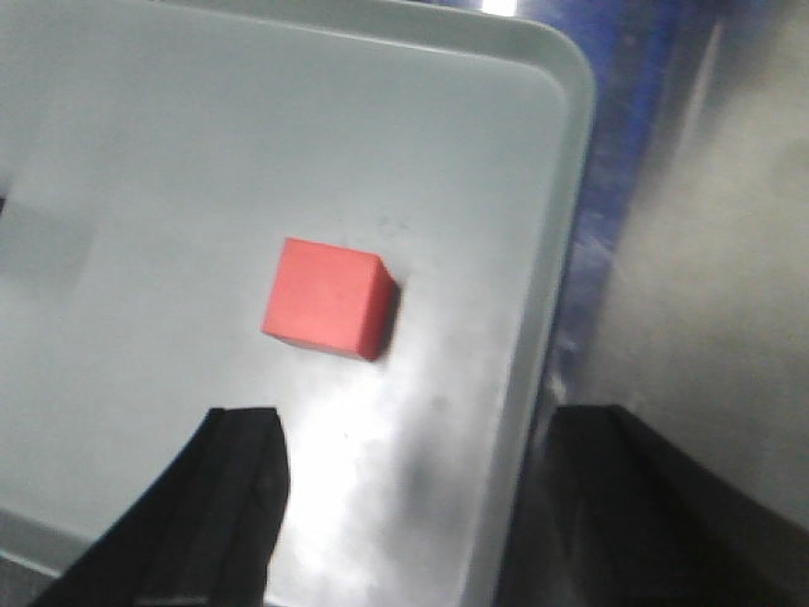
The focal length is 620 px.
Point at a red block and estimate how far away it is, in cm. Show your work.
Pixel: (325, 296)
Edge pixels: (323, 350), (344, 247)
Size in pixels = sqrt((344 - 323)^2 + (350 - 247)^2) = 105 px
True size ≈ 3.6 cm
Depth = focal length * true size / size in pixels = 620 * 3.6 / 105 = 21.3 cm
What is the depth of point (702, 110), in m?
0.25
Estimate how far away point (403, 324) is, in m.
0.24
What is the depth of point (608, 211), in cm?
24.9
